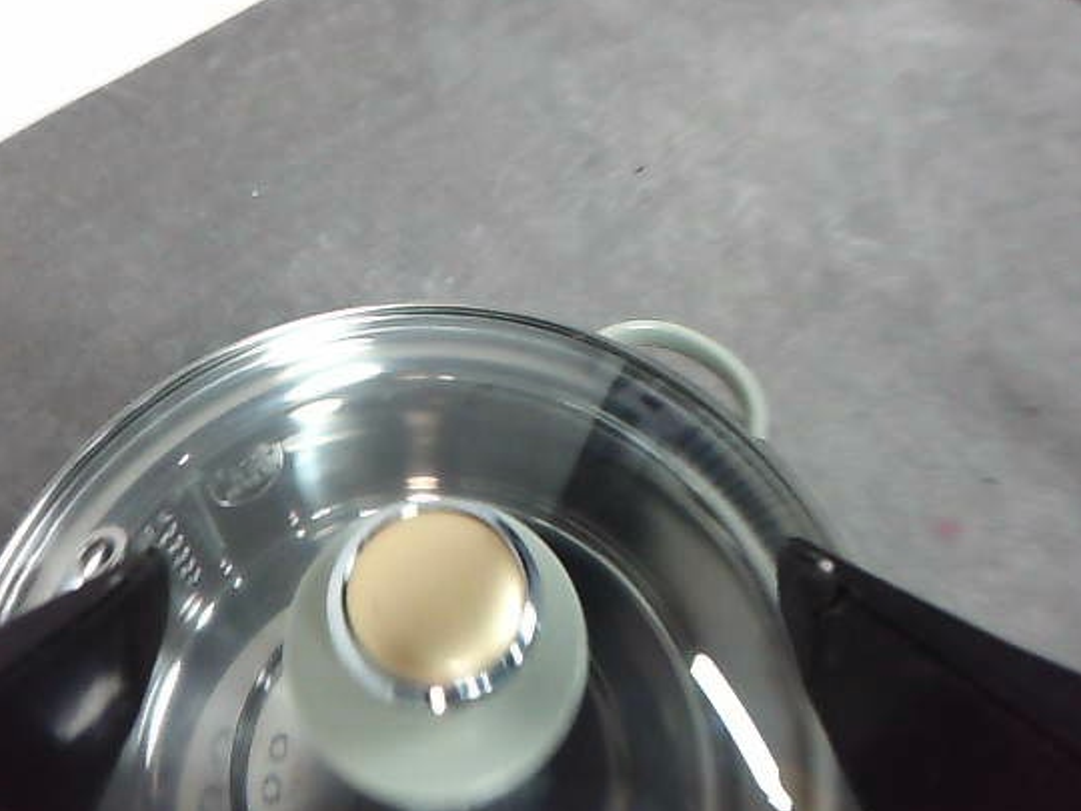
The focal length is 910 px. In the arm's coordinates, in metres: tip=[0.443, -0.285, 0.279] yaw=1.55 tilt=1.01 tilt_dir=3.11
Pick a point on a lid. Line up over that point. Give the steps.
Lid: at (503, 537)
Spot straight below the gripper: (475, 748)
Gap right in the image ≈ 0.006 m
Gap up in the image ≈ 0.039 m
Image right, in the arm's axes = (cos(yaw), sin(yaw)) = (cos(1.55), sin(1.55)) = (0.021, 1.000)
Image up, in the arm's axes = (-sin(yaw), cos(yaw)) = (-1.000, 0.021)
Move = gap right × image right + gap up × image up = 0.006 × (0.021, 1.000) + 0.039 × (-1.000, 0.021) = (-0.039, 0.007) m
Goal = tip + move = (0.443, -0.285) + (-0.039, 0.007) = (0.404, -0.278) m
Distance to move = √((-0.039)² + 0.007²) = 0.040 m
Already lined up (within 0.02 m)? 0.040 ≥ 0.02, so no
